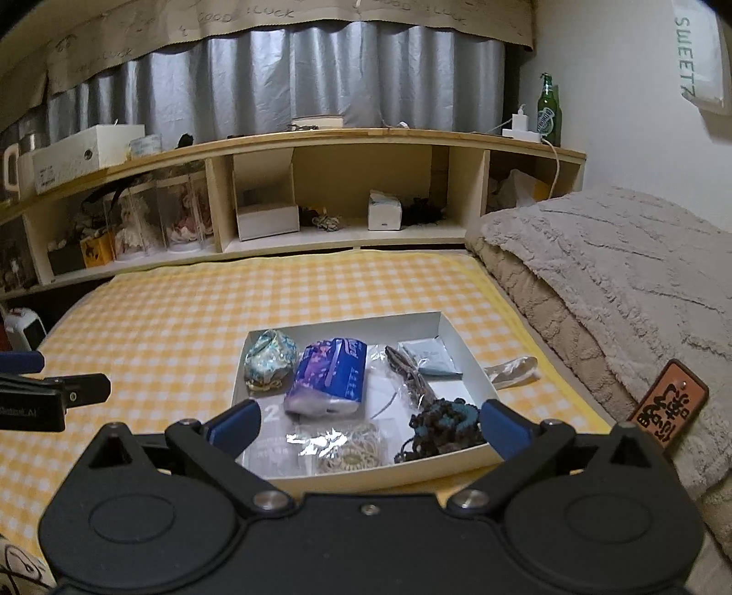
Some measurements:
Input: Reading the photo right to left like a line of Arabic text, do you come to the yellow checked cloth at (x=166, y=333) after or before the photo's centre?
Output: After.
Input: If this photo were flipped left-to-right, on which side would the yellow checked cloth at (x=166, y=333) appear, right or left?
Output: Right.
